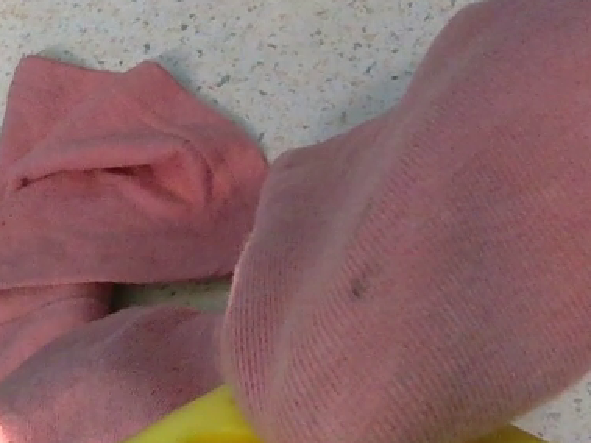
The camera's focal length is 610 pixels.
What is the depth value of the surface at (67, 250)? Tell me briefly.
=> In this image, the depth of the surface at (67, 250) is roughly 9.6 inches.
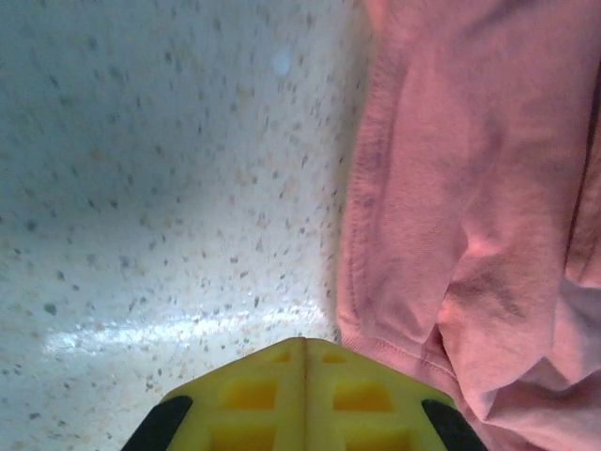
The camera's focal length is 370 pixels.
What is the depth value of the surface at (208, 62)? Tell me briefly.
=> In this image, the depth of the surface at (208, 62) is roughly 4.9 inches.
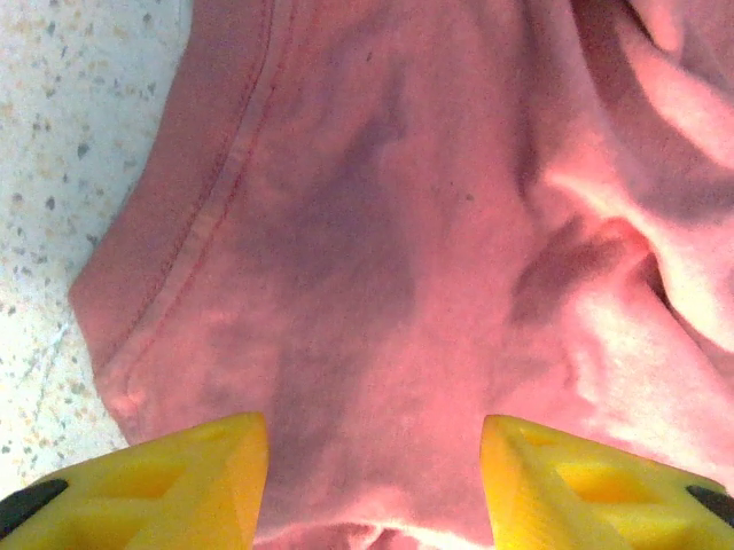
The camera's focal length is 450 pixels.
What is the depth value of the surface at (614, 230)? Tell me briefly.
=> In this image, the depth of the surface at (614, 230) is roughly 5.7 inches.
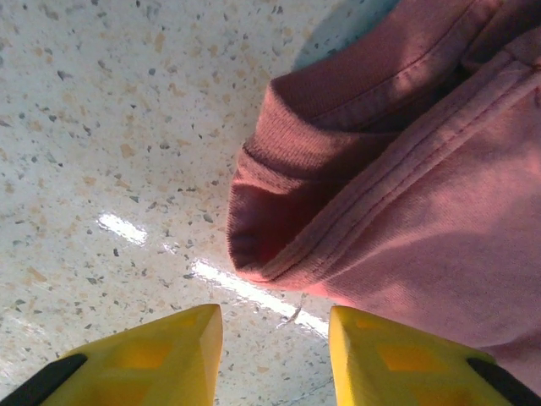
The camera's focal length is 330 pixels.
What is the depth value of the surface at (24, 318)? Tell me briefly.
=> In this image, the depth of the surface at (24, 318) is roughly 5.1 inches.
